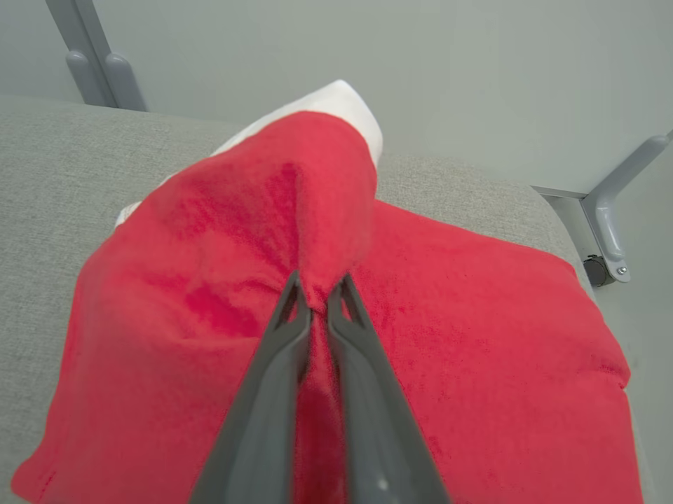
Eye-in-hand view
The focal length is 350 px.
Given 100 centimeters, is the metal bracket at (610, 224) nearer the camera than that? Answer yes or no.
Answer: yes
